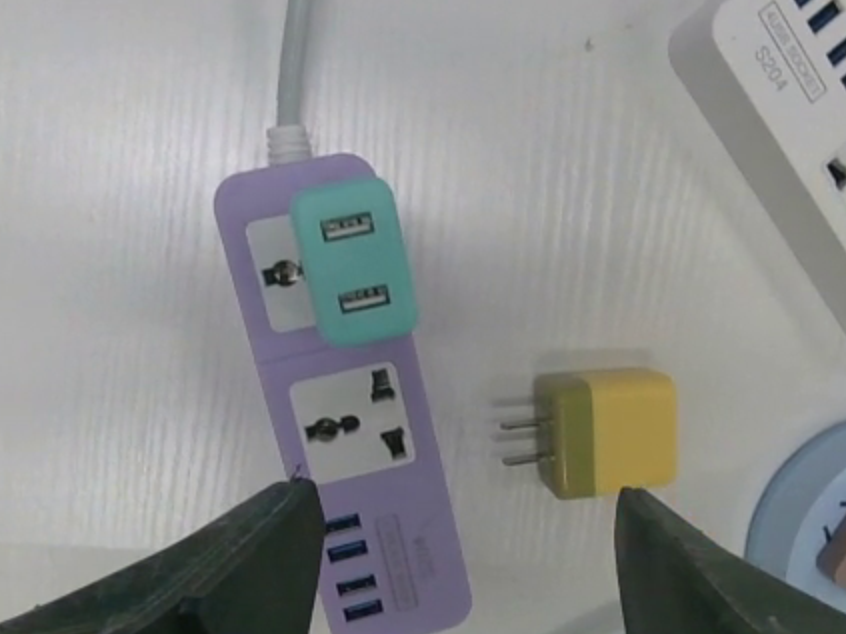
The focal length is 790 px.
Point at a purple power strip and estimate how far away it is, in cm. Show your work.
Location: (393, 589)
Edge pixels: (273, 419), (422, 384)
Size in pixels = √((422 - 273)² + (419 - 384)²) = 153 px
Actual size ≈ 4.7 cm
Distance = focal length × actual size / size in pixels = 790 × 4.7 / 153 = 24.3 cm
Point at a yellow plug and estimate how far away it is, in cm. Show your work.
Location: (607, 423)
Edge pixels: (539, 437), (677, 429)
Size in pixels = √((677 - 539)² + (437 - 429)²) = 138 px
Actual size ≈ 4.8 cm
Distance = focal length × actual size / size in pixels = 790 × 4.8 / 138 = 27.5 cm
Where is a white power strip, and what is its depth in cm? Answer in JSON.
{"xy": [785, 65], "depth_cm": 24.8}
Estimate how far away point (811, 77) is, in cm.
25.0
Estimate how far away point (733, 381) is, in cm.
30.0
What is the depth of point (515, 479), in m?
0.291
